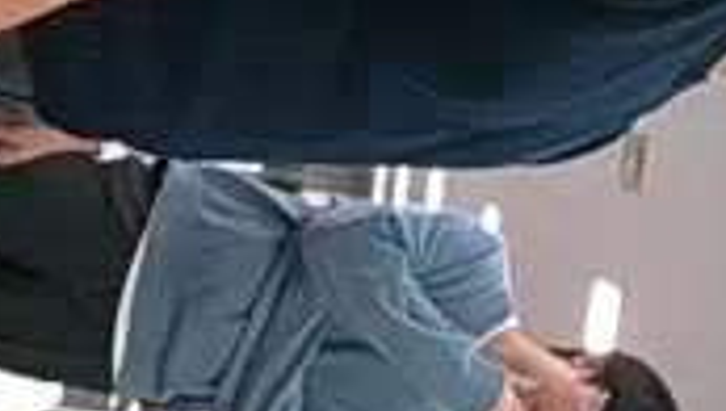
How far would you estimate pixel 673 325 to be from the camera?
3858 millimetres

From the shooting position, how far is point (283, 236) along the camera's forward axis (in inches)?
54.99

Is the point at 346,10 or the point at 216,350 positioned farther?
the point at 216,350

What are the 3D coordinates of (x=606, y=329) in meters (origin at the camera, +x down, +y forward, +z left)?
(0.560, 4.481, -1.074)

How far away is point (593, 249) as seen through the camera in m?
4.754

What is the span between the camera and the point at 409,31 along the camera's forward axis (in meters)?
0.695

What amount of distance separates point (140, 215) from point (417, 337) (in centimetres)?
44.1

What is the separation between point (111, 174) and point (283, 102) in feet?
2.236

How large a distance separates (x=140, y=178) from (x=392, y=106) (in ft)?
2.369

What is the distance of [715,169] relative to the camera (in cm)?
369.2

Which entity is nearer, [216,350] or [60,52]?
[60,52]

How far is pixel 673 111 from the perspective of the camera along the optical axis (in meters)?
4.102

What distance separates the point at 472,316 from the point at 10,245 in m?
0.715

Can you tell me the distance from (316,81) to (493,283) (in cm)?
81.5

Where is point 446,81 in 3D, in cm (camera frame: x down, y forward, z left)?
(-9.4, 70.6, -5.9)

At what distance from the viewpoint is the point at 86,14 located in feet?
2.342

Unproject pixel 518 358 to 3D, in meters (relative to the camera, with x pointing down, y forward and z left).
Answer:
(0.226, 1.433, -0.220)

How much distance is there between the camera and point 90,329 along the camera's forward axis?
135.7 cm

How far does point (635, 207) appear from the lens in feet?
14.247

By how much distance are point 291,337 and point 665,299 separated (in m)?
2.891
